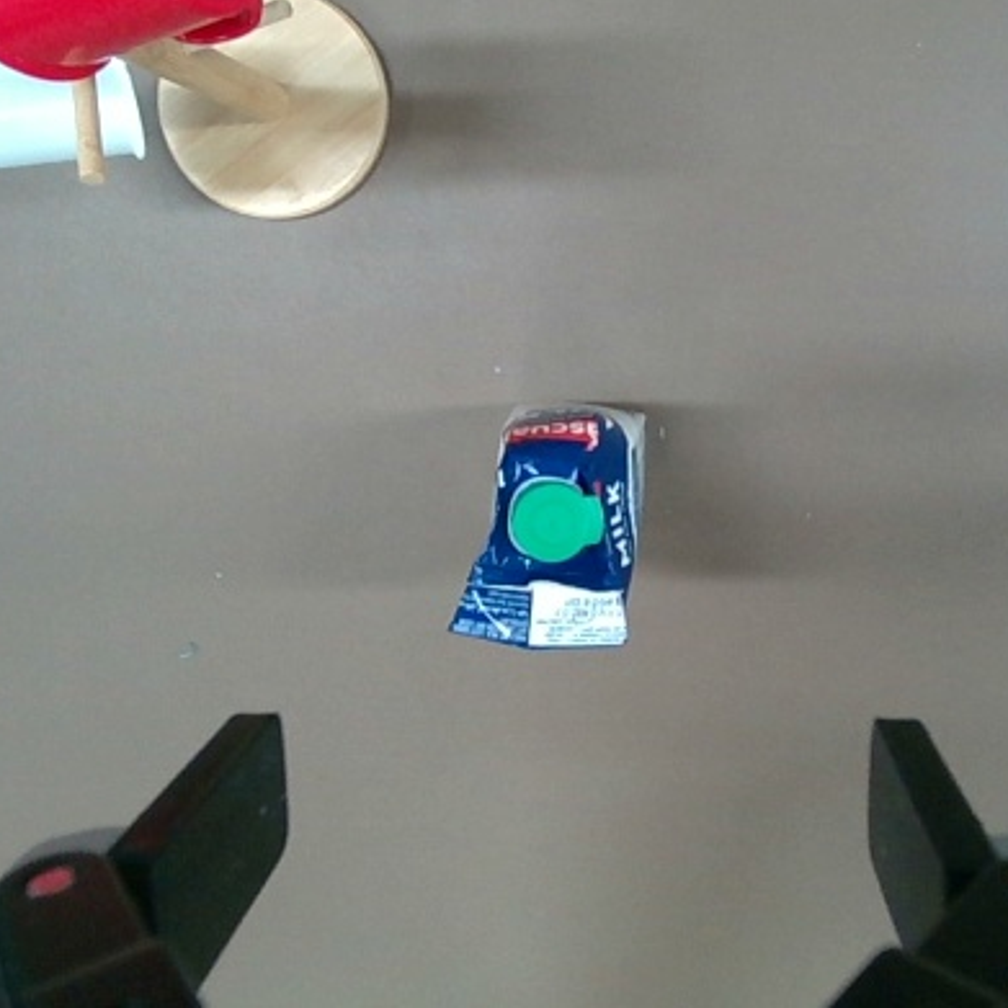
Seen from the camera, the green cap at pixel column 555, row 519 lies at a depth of 15 inches.
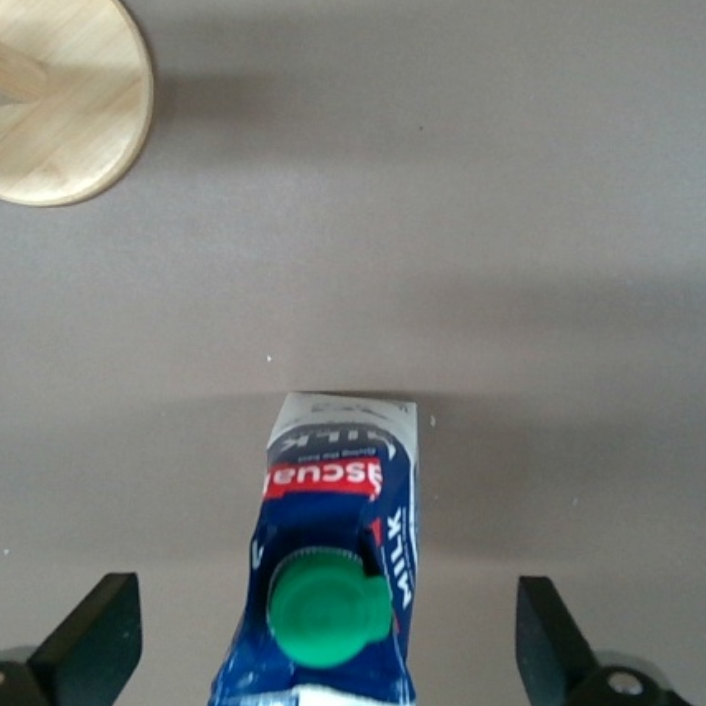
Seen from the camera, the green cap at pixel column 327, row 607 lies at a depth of 7 inches.
